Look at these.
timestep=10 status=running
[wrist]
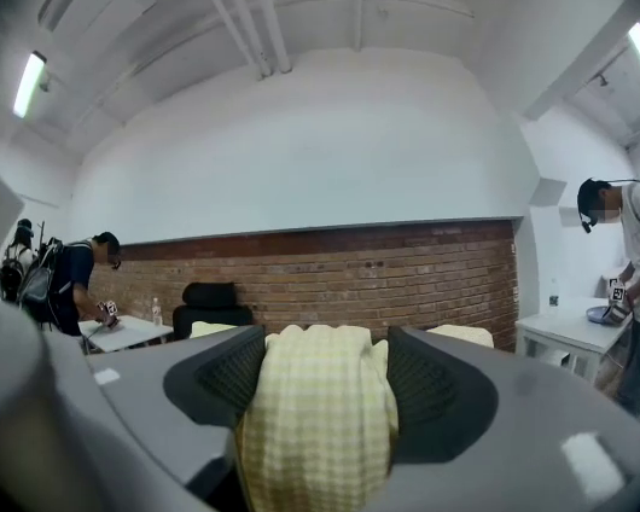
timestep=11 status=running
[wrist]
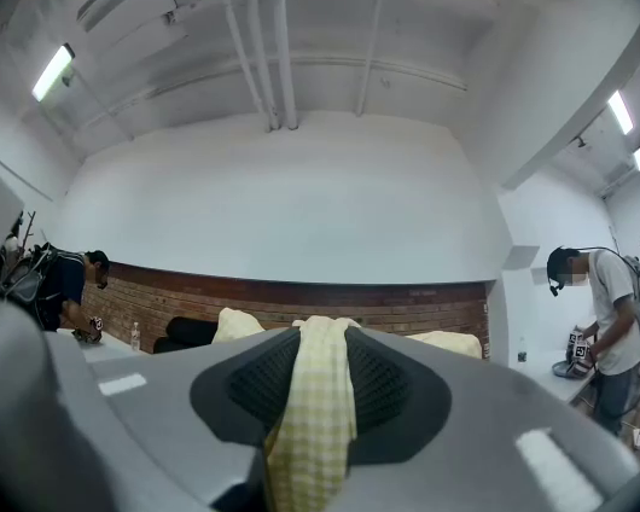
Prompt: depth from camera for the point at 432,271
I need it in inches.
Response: 43.2

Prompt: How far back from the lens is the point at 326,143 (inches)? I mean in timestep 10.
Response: 39.6

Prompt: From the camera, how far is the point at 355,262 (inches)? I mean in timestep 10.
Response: 42.8

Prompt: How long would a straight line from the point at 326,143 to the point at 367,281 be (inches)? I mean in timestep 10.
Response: 35.3

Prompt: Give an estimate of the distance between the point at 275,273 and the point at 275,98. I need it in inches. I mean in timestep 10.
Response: 50.7

